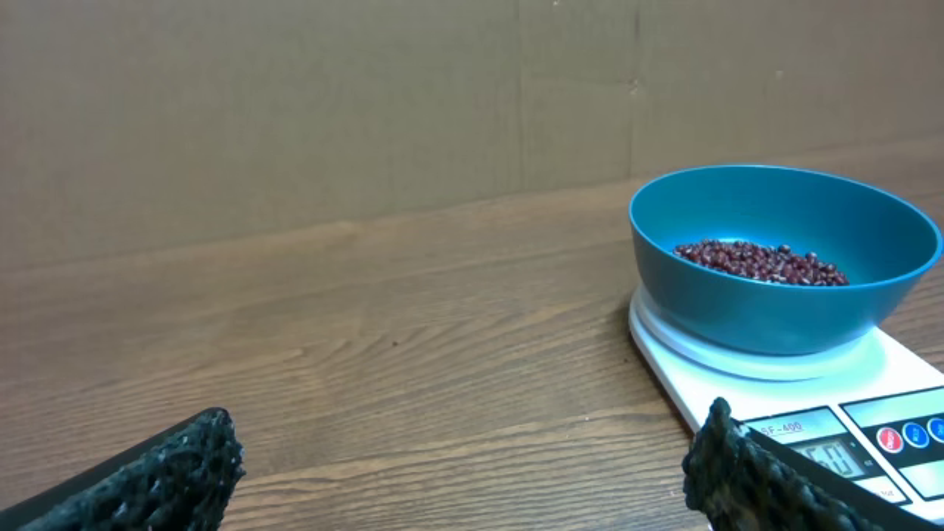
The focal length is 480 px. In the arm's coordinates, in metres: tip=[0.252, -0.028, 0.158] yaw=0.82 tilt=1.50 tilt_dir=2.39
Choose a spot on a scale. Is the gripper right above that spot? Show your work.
Scale: pixel (844, 403)
Where the gripper would land: below the image
Error right in the image ~ 0.200 m
Error up in the image ~ 0.129 m
Image right, in the arm's axes = (cos(yaw), sin(yaw)) = (cos(0.82), sin(0.82)) = (0.682, 0.731)
Image up, in the arm's axes = (-sin(yaw), cos(yaw)) = (-0.731, 0.682)
Move = error right * image right + error up * image up = 0.200 * (0.682, 0.731) + 0.129 * (-0.731, 0.682) = (0.042, 0.234) m
Goal = tip + move = (0.252, -0.028) + (0.042, 0.234) = (0.294, 0.206) m
Length of the move = sqrt(0.042**2 + 0.234**2) = 0.238 m
Lined up (within 0.02 m)? 0.238 >= 0.02, so no
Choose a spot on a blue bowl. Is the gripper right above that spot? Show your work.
Blue bowl: pixel (769, 205)
Where the gripper would land: below the image
Error right in the image ~ 0.220 m
Error up in the image ~ 0.272 m
Image right, in the arm's axes = (cos(yaw), sin(yaw)) = (cos(0.82), sin(0.82)) = (0.682, 0.731)
Image up, in the arm's axes = (-sin(yaw), cos(yaw)) = (-0.731, 0.682)
Move = error right * image right + error up * image up = 0.220 * (0.682, 0.731) + 0.272 * (-0.731, 0.682) = (-0.049, 0.346) m
Goal = tip + move = (0.252, -0.028) + (-0.049, 0.346) = (0.203, 0.318) m
Length of the move = sqrt((-0.049)**2 + 0.346**2) = 0.349 m
Lined up (within 0.02 m)? 0.349 >= 0.02, so no
